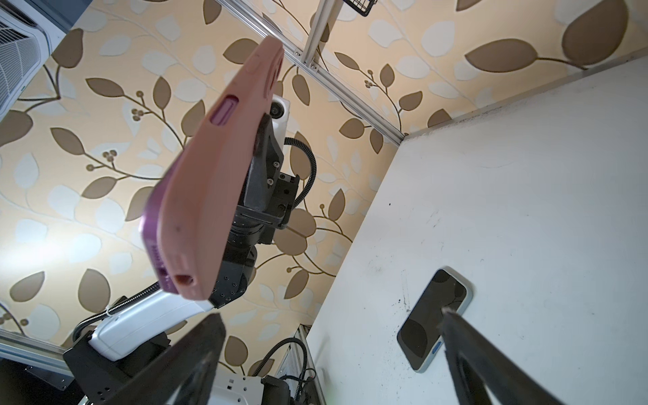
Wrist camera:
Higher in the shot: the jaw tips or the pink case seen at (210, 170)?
the pink case seen at (210, 170)
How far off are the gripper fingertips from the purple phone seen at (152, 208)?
3.0 inches
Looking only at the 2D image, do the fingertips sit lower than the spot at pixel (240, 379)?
no
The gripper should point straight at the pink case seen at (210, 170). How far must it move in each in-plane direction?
left 1.7 inches; up 2.4 inches
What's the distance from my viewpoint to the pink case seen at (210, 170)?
3.1 inches
